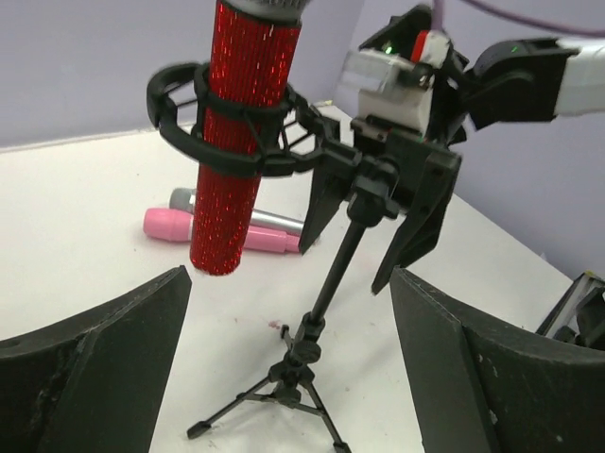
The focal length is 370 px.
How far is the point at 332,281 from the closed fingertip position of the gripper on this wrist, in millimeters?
116

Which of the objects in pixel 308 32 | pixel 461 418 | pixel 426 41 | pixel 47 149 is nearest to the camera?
pixel 461 418

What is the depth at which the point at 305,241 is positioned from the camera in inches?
13.51

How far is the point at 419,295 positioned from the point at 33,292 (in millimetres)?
470

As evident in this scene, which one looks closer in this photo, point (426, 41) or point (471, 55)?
point (426, 41)

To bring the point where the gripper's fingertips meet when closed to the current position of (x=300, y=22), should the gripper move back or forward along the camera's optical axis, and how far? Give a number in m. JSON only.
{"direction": "forward", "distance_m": 0.019}

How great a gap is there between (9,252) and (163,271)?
18.2 centimetres

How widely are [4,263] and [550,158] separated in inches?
35.67

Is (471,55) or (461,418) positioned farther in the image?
(471,55)

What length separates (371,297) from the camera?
55.3cm

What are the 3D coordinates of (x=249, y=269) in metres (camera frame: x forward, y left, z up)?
(0.532, 0.080, -0.055)

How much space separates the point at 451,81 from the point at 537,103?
7.1cm

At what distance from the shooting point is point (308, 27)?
2.738 feet

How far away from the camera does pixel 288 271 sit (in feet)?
1.799

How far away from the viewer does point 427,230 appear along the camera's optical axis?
0.315 metres

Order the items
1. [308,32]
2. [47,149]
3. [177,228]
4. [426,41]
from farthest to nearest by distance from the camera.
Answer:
[308,32]
[47,149]
[177,228]
[426,41]

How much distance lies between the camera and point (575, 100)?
11.57 inches

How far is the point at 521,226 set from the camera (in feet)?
2.619

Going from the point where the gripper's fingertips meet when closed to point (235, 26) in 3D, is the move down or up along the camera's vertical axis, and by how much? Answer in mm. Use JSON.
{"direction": "up", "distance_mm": 105}

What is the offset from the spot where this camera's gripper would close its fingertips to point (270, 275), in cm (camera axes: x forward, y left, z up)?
(38.6, 4.3, -4.5)

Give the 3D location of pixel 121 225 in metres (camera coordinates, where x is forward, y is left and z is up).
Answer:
(0.529, 0.264, 0.009)

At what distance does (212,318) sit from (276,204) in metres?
0.256

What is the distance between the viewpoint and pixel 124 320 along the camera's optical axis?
9.7 centimetres

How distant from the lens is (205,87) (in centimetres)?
18.0

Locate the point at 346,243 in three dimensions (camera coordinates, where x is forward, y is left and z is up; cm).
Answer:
(23.6, -2.6, -0.8)

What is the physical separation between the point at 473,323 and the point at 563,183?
790 millimetres

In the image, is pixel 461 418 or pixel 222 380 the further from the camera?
pixel 222 380
